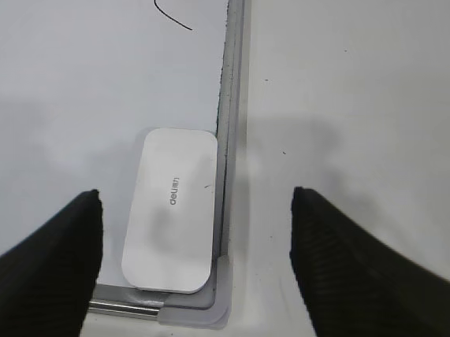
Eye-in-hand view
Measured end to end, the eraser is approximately 13.0 centimeters.
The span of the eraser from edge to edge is 6.1 centimeters.
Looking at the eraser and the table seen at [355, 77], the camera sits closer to the eraser.
